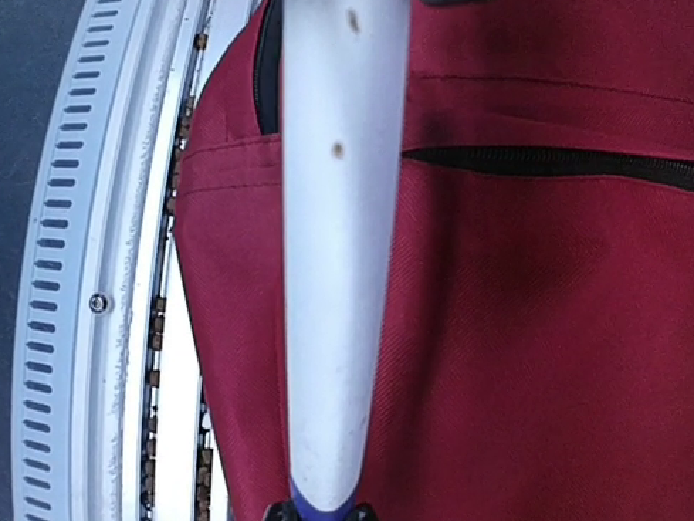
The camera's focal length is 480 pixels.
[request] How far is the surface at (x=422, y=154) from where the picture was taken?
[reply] 150 mm.
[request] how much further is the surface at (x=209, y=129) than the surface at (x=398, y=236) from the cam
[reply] 31 mm.
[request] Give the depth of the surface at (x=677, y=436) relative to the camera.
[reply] 149 mm.
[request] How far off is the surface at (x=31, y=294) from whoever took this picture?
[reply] 217 mm.
